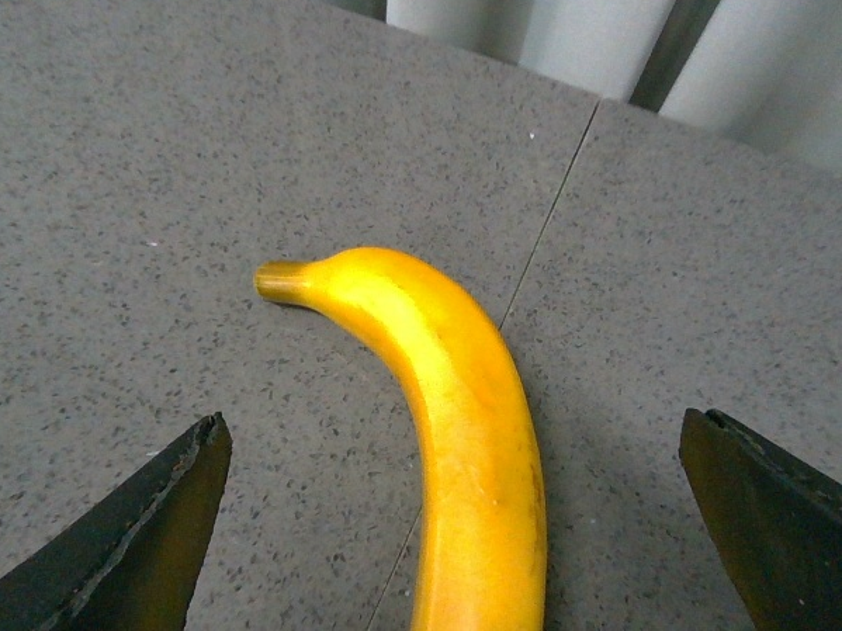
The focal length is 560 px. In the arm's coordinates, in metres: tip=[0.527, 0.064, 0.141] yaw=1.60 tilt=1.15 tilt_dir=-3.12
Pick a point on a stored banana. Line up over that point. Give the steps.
Stored banana: at (484, 550)
Where the gripper would land: (403, 552)
Gap right in the image ~ 0.020 m
Gap up in the image ~ -0.007 m
Image right, in the arm's axes = (cos(yaw), sin(yaw)) = (cos(1.60), sin(1.60)) = (-0.029, 1.000)
Image up, in the arm's axes = (-sin(yaw), cos(yaw)) = (-1.000, -0.029)
Move = gap right * image right + gap up * image up = 0.020 * (-0.029, 1.000) + (-0.007) * (-1.000, -0.029) = (0.006, 0.020) m
Goal = tip + move = (0.527, 0.064) + (0.006, 0.020) = (0.533, 0.084) m
Length of the move = sqrt(0.006**2 + 0.020**2) = 0.021 m
Already lined up (within 0.02 m)? 0.021 >= 0.02, so no
